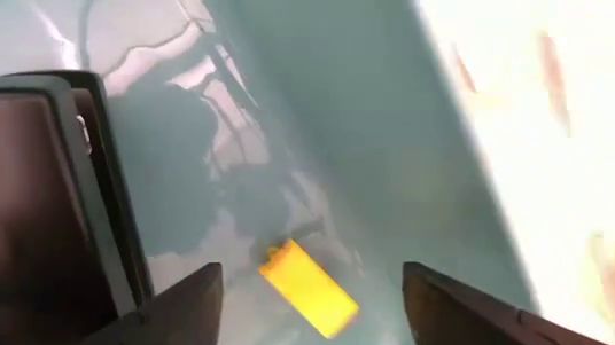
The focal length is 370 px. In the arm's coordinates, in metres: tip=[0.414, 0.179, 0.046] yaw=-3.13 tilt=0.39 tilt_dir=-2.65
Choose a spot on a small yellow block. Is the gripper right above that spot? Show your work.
Small yellow block: at (308, 285)
Spot straight below the gripper: (265, 241)
Gap right in the image ≈ 0.014 m
Gap up in the image ≈ -0.017 m
Image right, in the arm's axes = (cos(yaw), sin(yaw)) = (cos(-3.13), sin(-3.13)) = (-1.000, -0.012)
Image up, in the arm's axes = (-sin(yaw), cos(yaw)) = (0.012, -1.000)
Move = gap right × image right + gap up × image up = 0.014 × (-1.000, -0.012) + (-0.017) × (0.012, -1.000) = (-0.014, 0.017) m
Goal = tip + move = (0.414, 0.179) + (-0.014, 0.017) = (0.400, 0.196) m
Length of the move = √((-0.014)² + 0.017²) = 0.022 m
Lined up (within 0.02 m)? 0.022 ≥ 0.02, so no
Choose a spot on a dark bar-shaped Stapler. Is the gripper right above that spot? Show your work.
Dark bar-shaped Stapler: at (9, 206)
Spot straight below the gripper: (265, 241)
Gap right in the image ≈ -0.070 m
Gap up in the image ≈ 0.027 m
Image right, in the arm's axes = (cos(yaw), sin(yaw)) = (cos(-3.13), sin(-3.13)) = (-1.000, -0.012)
Image up, in the arm's axes = (-sin(yaw), cos(yaw)) = (0.012, -1.000)
Move = gap right × image right + gap up × image up = -0.070 × (-1.000, -0.012) + 0.027 × (0.012, -1.000) = (0.070, -0.026) m
Goal = tip + move = (0.414, 0.179) + (0.070, -0.026) = (0.484, 0.153) m
Length of the move = √(0.070² + (-0.026)²) = 0.075 m
Lined up (within 0.02 m)? 0.075 ≥ 0.02, so no
